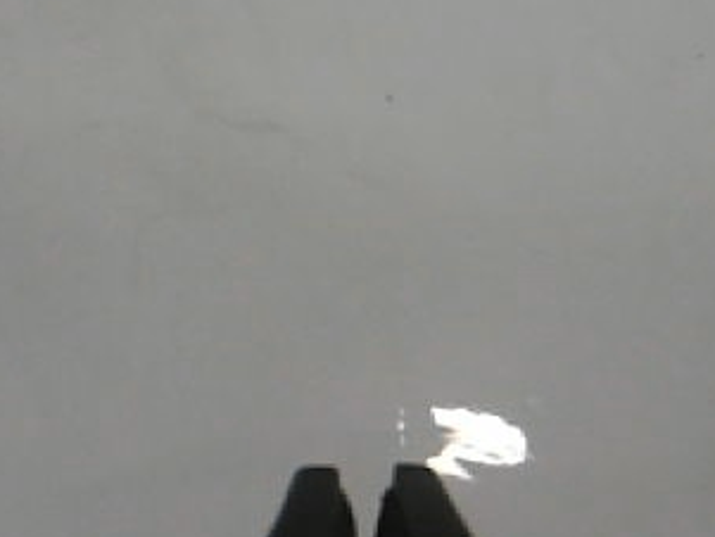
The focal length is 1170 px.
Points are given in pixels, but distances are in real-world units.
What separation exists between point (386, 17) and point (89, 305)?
0.052 metres

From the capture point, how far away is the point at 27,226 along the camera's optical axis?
14.7cm

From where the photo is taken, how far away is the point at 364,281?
0.483 feet

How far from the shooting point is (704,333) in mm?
148

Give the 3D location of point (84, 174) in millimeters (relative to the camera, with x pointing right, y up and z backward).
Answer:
(-34, 12, -147)

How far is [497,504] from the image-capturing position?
0.146 meters

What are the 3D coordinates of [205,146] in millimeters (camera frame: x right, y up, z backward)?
(-19, 16, -148)

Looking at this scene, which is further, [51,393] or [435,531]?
[51,393]

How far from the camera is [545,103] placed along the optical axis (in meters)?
0.149

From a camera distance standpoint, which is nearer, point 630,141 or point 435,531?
point 435,531

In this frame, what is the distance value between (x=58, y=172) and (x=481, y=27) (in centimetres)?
5.7

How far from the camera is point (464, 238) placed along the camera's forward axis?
0.148 m

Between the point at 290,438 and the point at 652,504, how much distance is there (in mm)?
45

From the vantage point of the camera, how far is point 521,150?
148 mm

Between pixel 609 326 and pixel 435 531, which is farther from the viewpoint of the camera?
pixel 609 326

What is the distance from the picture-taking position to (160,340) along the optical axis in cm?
14.6

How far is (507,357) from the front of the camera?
14.7 centimetres

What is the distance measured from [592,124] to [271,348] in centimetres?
5.0

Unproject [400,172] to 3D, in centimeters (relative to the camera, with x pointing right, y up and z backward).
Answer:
(0.5, 1.2, -14.8)

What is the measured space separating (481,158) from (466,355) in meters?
0.025
